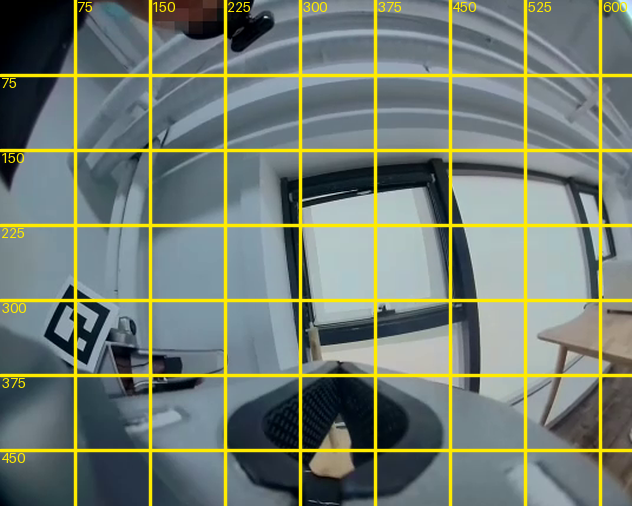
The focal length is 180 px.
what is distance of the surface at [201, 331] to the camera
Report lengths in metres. about 0.687m
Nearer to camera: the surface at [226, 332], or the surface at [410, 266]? the surface at [226, 332]
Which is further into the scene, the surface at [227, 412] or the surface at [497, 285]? the surface at [497, 285]
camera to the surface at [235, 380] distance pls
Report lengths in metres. about 0.616m
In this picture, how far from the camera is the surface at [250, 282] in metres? about 0.661m
